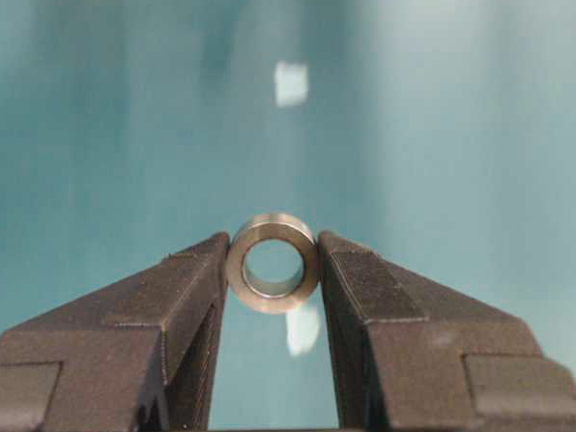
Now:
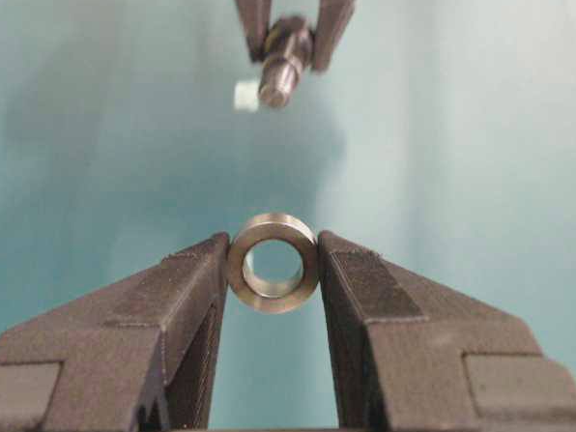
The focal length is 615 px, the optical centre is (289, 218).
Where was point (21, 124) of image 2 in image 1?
[40, 3]
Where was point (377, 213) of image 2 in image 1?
[447, 49]
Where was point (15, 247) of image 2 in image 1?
[65, 145]
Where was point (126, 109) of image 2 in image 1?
out of view
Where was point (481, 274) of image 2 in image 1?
[572, 107]
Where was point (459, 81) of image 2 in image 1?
out of view
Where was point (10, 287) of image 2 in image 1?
[69, 187]
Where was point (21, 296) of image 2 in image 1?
[82, 195]
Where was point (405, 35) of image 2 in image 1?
out of view
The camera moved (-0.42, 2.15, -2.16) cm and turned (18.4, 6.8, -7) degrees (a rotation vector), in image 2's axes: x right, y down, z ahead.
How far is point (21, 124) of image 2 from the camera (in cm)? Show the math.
Same point in image 1: (40, 3)
Lens distortion: small
With the camera's turn undone = (40, 3) rotated by (-18.4, -6.8, 7) degrees = (-14, 171)
Shift in y = 171 − 124 = 47 px
Pixels from centre = 171 − 218 = -47 px
Depth = (focal length × move down − pixels from centre × move ahead) / shift = (615 × 2.15 − (-47) × (-2.16)) / 47 = (1322.25 − 101.52) / 47 = 1220.73 / 47 = 26.0 cm
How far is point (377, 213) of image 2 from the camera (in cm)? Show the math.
Same point in image 1: (447, 49)
Lens distortion: small
With the camera's turn undone = (447, 49) rotated by (-18.4, -6.8, 7) degrees = (374, 267)
Shift in y = 267 − 213 = 54 px
Pixels from centre = 267 − 218 = 49 px
Depth = (focal length × move down − pixels from centre × move ahead) / shift = (615 × 2.15 − 49 × (-2.16)) / 54 = (1322.25 − (-105.84)) / 54 = 1428.09 / 54 = 26.4 cm
